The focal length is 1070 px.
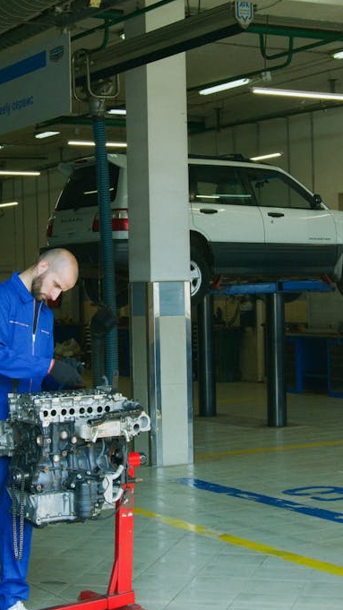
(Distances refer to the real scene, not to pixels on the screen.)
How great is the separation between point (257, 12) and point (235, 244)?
2784 millimetres

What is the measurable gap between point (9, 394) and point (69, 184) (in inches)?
317

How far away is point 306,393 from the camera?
1626 centimetres

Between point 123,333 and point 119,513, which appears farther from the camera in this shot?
point 123,333

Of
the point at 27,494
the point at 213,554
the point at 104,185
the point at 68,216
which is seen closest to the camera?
the point at 27,494

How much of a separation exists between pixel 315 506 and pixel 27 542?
3.45 m

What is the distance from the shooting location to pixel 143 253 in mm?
9634

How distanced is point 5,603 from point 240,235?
8295 millimetres

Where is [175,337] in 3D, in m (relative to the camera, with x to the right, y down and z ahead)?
(0.04, 0.29, 9.69)

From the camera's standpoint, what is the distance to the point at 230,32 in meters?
7.50

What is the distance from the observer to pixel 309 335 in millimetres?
15981

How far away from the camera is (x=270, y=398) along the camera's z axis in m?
12.4

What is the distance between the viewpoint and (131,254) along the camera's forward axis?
9.87 meters

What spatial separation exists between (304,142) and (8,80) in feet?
34.9

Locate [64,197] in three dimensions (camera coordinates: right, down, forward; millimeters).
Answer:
(-1281, -1282, 12653)

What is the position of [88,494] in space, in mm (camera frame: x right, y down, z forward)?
(-366, 833, 4715)

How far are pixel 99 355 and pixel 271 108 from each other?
25.8ft

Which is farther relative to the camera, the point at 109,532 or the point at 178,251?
the point at 178,251

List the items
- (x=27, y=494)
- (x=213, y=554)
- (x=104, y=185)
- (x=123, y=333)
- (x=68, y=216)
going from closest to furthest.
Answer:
1. (x=27, y=494)
2. (x=213, y=554)
3. (x=104, y=185)
4. (x=68, y=216)
5. (x=123, y=333)

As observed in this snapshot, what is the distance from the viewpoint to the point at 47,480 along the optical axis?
4617 millimetres

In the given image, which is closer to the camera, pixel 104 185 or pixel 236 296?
pixel 104 185

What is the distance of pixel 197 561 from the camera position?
6321 millimetres

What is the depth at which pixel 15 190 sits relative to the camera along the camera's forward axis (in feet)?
88.5
